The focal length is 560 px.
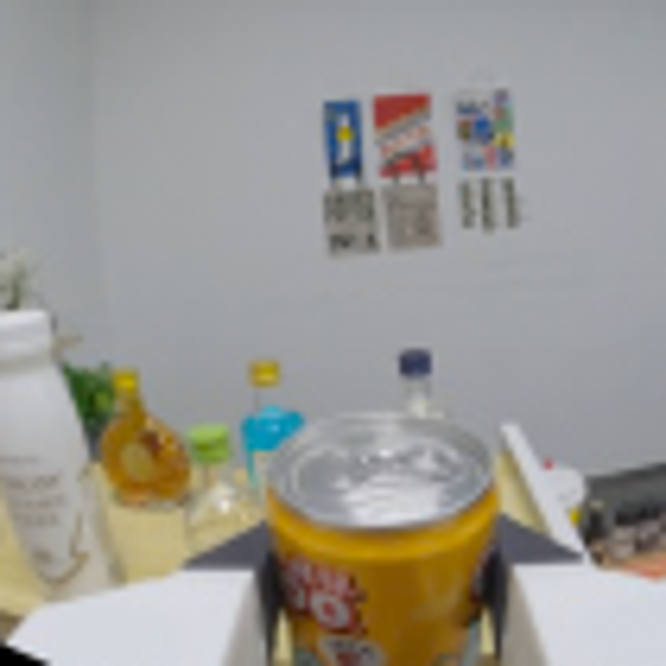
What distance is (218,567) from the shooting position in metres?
0.107

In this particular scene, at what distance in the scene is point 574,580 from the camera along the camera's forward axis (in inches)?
3.49

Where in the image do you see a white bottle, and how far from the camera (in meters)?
(34, 447), 0.219 meters

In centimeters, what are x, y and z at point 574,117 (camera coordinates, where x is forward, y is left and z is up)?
(179.3, -88.8, 77.6)

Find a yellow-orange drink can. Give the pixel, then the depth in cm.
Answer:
(383, 580), 9.5 cm

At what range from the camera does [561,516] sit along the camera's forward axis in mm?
248

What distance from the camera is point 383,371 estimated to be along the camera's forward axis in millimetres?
2068

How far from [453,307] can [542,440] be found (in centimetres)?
66.4

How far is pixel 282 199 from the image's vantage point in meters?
1.968

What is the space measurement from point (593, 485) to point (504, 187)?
1286mm

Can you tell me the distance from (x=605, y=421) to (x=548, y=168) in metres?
1.041

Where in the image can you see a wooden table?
[168,548]

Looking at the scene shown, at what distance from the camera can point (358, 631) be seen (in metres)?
0.101

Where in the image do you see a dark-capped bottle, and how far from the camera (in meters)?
(415, 377), 0.309 meters

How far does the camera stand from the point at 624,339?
1.956 metres

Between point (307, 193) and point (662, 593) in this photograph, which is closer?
point (662, 593)

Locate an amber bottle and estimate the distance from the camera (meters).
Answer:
[142, 447], 0.335 meters

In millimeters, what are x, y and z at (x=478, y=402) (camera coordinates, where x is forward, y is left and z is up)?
(2062, -550, -278)

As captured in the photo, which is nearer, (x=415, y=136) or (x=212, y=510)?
(x=212, y=510)

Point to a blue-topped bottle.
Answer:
(269, 409)

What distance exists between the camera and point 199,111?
6.323 ft

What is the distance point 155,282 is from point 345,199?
2.642ft

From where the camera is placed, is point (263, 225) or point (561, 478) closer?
point (561, 478)
